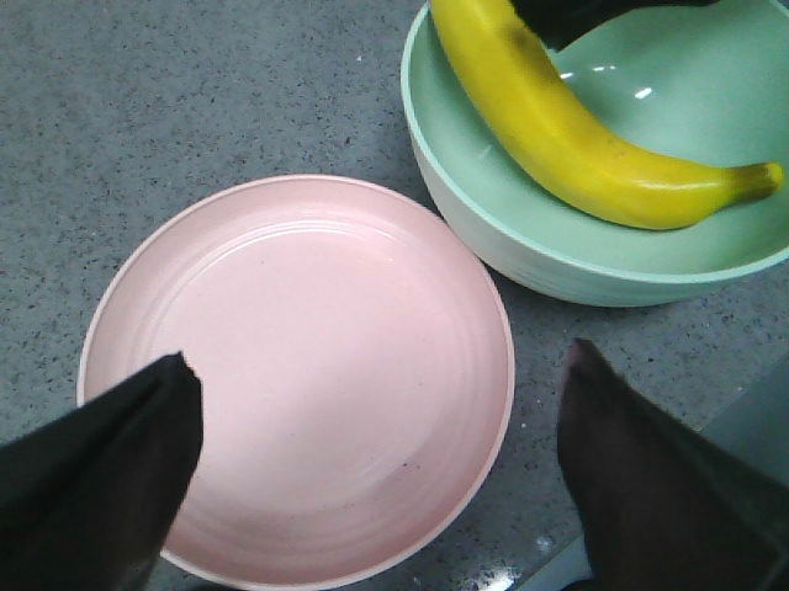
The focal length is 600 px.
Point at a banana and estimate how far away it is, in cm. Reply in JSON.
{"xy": [618, 181], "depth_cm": 28.9}
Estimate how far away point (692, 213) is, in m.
0.293
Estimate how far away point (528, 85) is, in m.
0.277
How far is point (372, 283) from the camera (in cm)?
31.8
